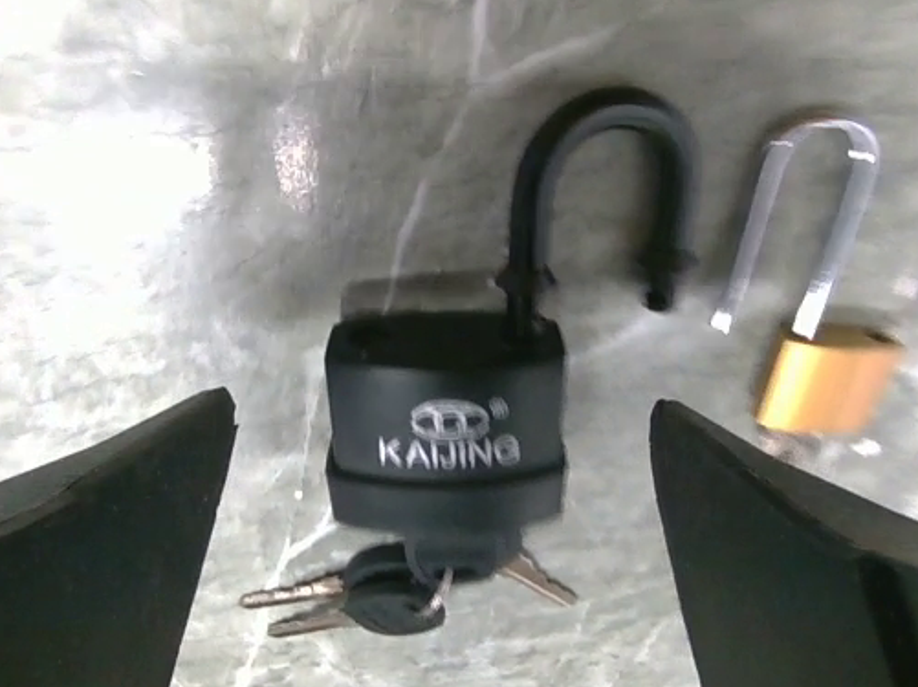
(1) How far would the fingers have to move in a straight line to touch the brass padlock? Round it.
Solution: about 10 cm
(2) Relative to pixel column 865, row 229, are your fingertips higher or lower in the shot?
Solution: lower
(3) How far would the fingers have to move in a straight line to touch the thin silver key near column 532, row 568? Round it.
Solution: about 10 cm
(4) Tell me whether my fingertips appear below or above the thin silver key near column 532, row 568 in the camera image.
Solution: above
